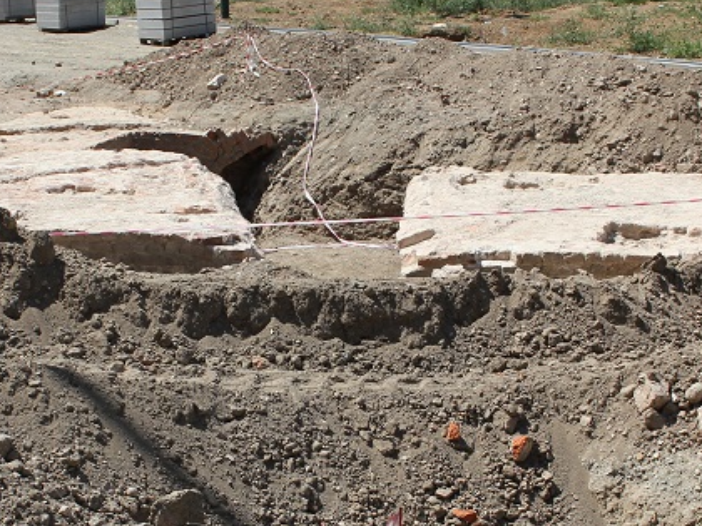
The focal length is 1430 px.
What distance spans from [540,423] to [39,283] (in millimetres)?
2615

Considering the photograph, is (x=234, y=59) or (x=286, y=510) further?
(x=234, y=59)

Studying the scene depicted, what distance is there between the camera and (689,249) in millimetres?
8260

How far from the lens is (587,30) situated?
18.6 m

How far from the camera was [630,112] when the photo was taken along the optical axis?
1080cm

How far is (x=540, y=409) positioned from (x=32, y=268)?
265 centimetres

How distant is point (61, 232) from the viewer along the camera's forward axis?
28.7ft

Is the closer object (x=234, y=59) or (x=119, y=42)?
(x=234, y=59)

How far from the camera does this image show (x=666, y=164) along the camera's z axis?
10.2 m

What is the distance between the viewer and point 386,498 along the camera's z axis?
6.37 meters

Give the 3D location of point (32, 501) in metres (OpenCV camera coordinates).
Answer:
(-1.23, 0.93, 5.47)

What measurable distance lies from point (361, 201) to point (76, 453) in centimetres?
562

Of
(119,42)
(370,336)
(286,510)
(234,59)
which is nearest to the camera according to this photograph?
(286,510)

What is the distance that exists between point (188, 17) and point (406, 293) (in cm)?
1321

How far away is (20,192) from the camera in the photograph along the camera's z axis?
32.2ft

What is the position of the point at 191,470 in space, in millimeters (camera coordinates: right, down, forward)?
(-679, 882, 6036)

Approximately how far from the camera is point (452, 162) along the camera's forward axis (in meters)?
11.1

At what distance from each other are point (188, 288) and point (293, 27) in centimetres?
1429

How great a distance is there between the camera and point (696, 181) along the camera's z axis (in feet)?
32.0

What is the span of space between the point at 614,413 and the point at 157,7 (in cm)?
1387

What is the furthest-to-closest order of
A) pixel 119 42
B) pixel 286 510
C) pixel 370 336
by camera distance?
1. pixel 119 42
2. pixel 370 336
3. pixel 286 510

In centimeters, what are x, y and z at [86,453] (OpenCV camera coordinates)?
(-109, 79, 585)

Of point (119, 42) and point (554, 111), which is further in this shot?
point (119, 42)
